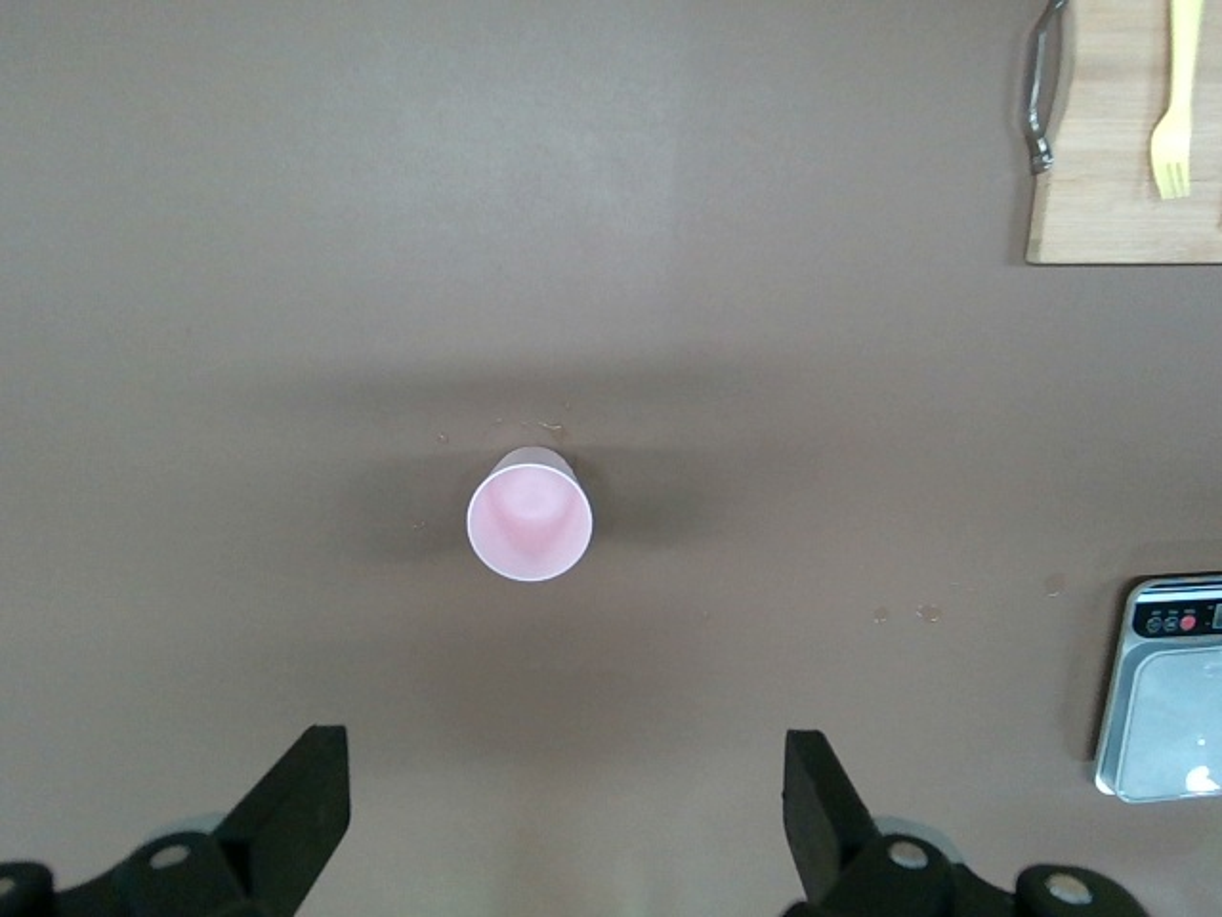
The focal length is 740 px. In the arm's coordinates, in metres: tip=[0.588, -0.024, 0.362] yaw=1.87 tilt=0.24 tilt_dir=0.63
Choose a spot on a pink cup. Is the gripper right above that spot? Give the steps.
Pink cup: at (529, 518)
Spot straight below the gripper: (558, 394)
Gap right in the picture ≈ -0.023 m
Gap up in the picture ≈ -0.075 m
Picture right, in the arm's axes = (cos(yaw), sin(yaw)) = (cos(1.87), sin(1.87)) = (-0.295, 0.956)
Picture up, in the arm's axes = (-sin(yaw), cos(yaw)) = (-0.956, -0.295)
Move = gap right × picture right + gap up × picture up = -0.023 × (-0.295, 0.956) + (-0.075) × (-0.956, -0.295) = (0.078, 0.000) m
New position = tip + move = (0.588, -0.024) + (0.078, 0.000) = (0.666, -0.024) m
Length of the move = √(0.078² + 0.000²) = 0.078 m
Lined up (within 0.02 m)? 0.078 ≥ 0.02, so no
